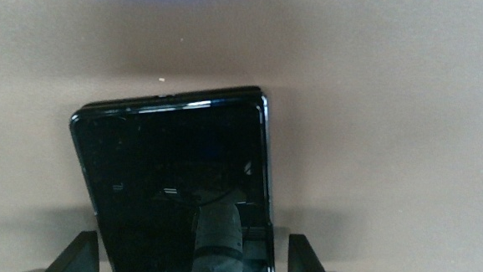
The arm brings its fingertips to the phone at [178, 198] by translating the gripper 0.2 inches to the left, 1.4 inches up and 1.4 inches back.
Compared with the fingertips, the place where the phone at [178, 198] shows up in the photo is higher.
